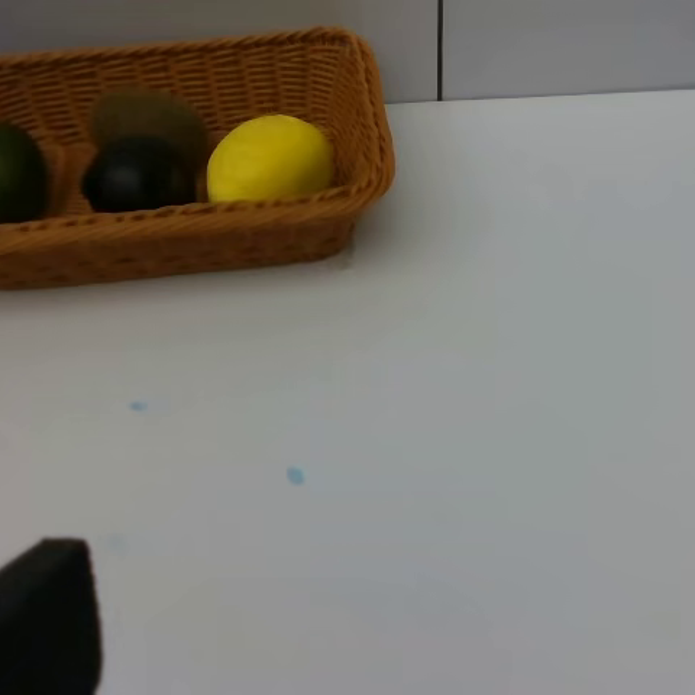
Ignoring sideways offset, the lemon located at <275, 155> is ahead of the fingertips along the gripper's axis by 0.424 m.
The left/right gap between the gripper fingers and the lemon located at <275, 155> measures 0.077 m to the left.
